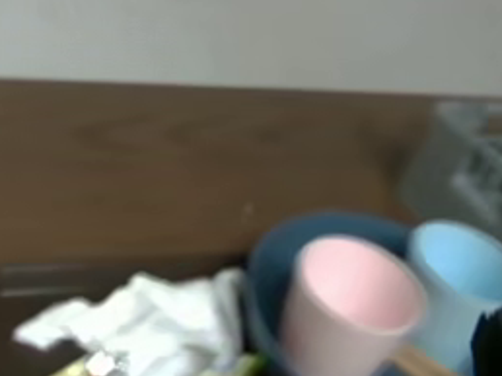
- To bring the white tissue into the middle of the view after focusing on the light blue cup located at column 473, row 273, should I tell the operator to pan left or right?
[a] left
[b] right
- [a] left
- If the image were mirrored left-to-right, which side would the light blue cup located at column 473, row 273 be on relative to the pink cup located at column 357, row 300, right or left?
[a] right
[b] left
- [b] left
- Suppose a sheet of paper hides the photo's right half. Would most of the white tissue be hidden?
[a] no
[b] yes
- [a] no
